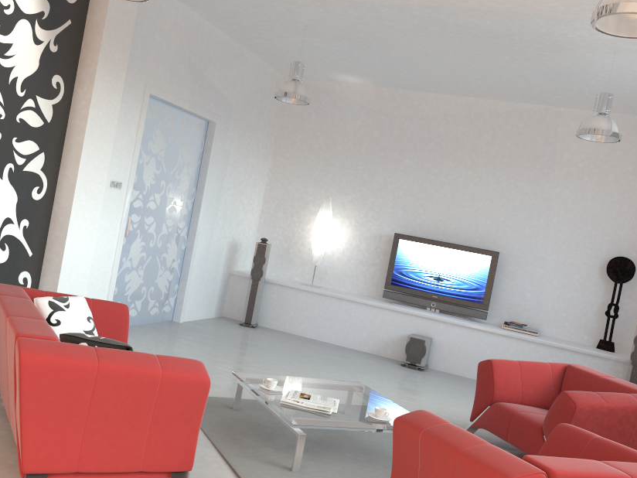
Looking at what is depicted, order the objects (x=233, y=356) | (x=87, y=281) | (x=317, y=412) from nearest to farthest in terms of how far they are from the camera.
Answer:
1. (x=317, y=412)
2. (x=87, y=281)
3. (x=233, y=356)

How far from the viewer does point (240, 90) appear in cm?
874

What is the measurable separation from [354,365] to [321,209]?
94.6 inches

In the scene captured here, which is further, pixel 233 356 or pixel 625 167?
pixel 625 167

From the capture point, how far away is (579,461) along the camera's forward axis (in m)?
2.77

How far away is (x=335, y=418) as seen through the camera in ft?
14.2

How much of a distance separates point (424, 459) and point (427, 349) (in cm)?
525

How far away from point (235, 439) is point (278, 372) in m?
2.23

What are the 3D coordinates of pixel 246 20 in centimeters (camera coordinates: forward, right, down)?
(738, -77, -235)

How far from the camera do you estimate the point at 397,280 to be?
355 inches

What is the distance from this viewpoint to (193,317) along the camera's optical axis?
8653 millimetres

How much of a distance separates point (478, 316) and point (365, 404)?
4170 millimetres

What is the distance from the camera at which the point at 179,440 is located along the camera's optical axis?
11.1 feet

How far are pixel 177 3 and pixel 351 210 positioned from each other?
3712mm

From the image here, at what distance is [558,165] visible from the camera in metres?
8.66

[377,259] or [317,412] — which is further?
[377,259]

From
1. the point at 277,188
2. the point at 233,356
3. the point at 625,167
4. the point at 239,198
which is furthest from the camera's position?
the point at 277,188

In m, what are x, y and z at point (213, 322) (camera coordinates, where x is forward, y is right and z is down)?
(8.83, -1.35, 1.07)

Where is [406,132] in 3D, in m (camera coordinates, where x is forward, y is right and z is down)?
(9.32, 1.19, -1.44)

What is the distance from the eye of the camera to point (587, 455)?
134 inches

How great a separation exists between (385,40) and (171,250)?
11.1 feet

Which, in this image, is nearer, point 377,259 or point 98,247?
point 98,247

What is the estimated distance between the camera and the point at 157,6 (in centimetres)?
679
